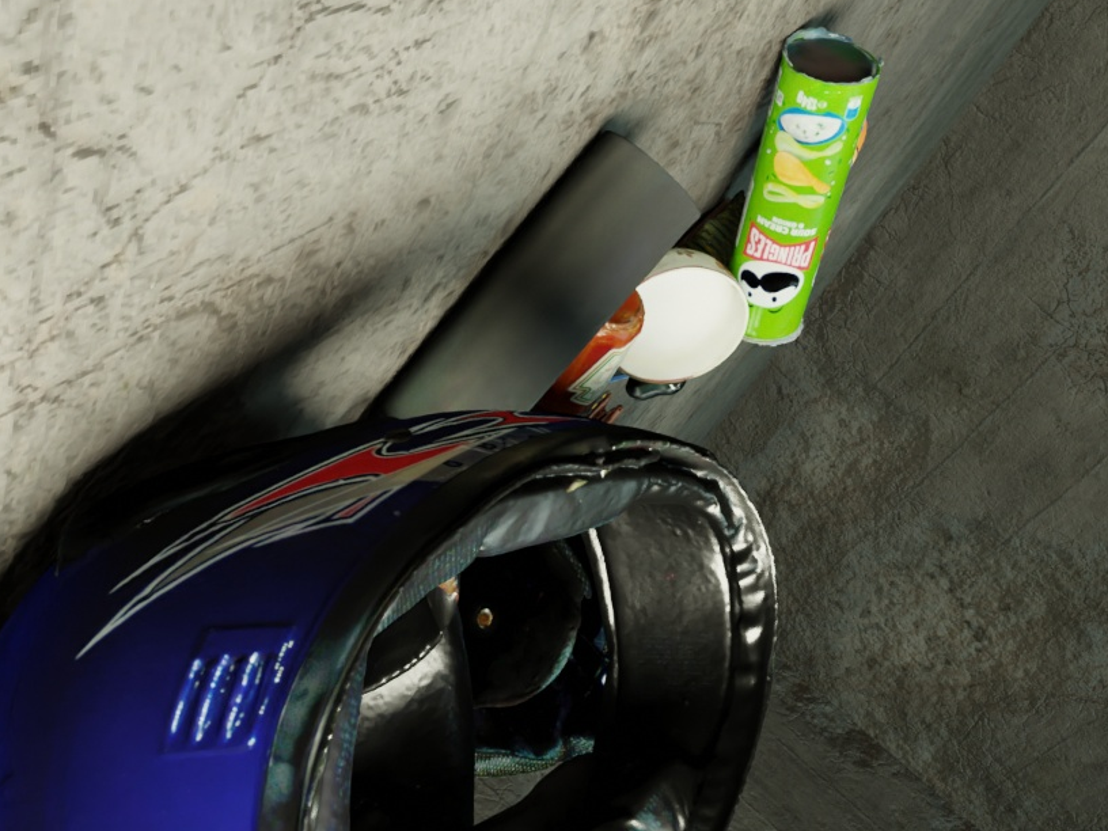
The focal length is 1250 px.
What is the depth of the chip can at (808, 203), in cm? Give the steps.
Edge pixels: (838, 33), (762, 346)
Physical span across the line of sight: about 24.0 cm
Apparent span = sqrt((838 - 762)^2 + (346 - 33)^2) = 322 px
Distance from the camera = focal length * physical span / apparent span = 1250 * 24.0 / 322 = 93.2 cm
